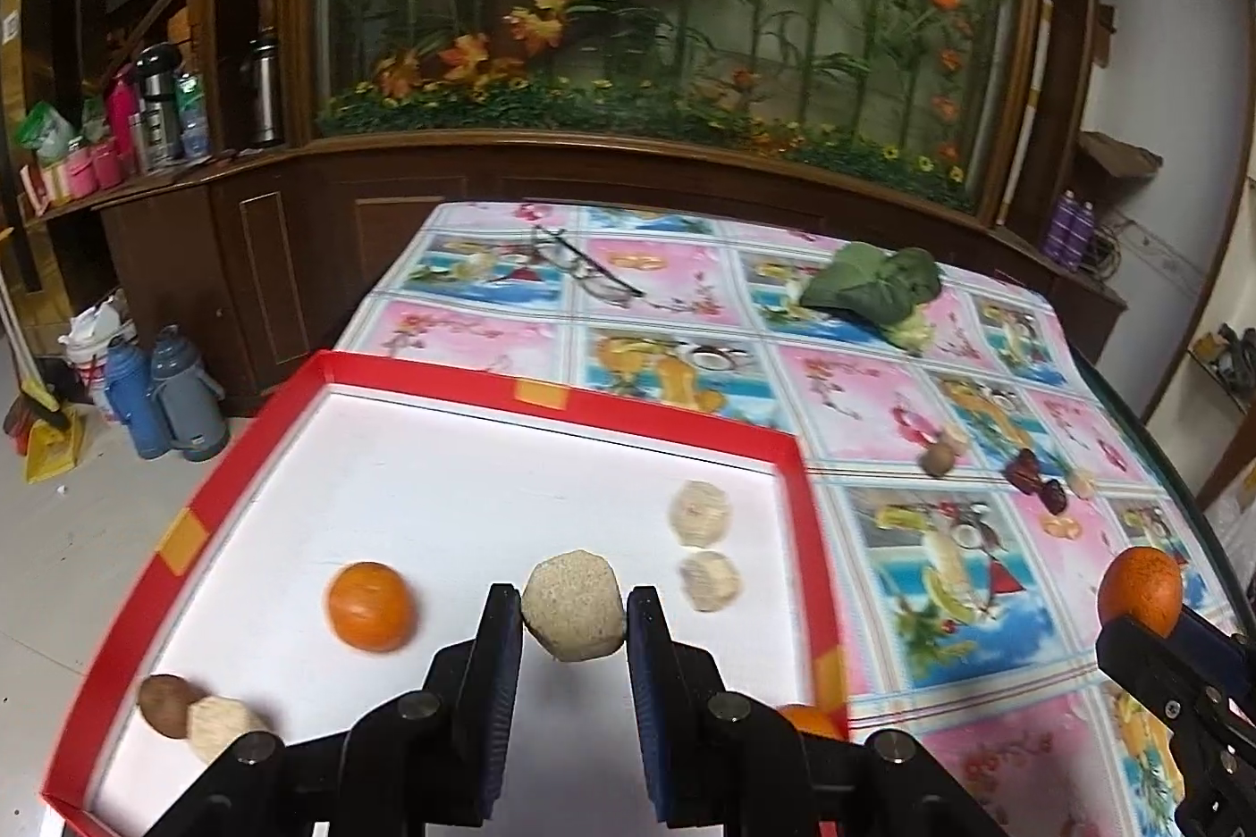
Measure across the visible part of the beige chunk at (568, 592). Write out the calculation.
True size ≈ 2.4 cm
Endpoints: (560, 554), (583, 660)
Apparent size = √((583 − 560)² + (660 − 554)²) = 108 px
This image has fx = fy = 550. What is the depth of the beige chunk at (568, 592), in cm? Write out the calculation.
Depth = focal length × true size ÷ apparent size = 550 × 2.4 ÷ 108 = 12.2 cm
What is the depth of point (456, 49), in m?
0.912
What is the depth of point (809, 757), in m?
0.070
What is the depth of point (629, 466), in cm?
26.3
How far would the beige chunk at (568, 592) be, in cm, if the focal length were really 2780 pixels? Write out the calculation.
Depth = focal length × true size ÷ apparent size = 2780 × 2.4 ÷ 108 = 61.8 cm
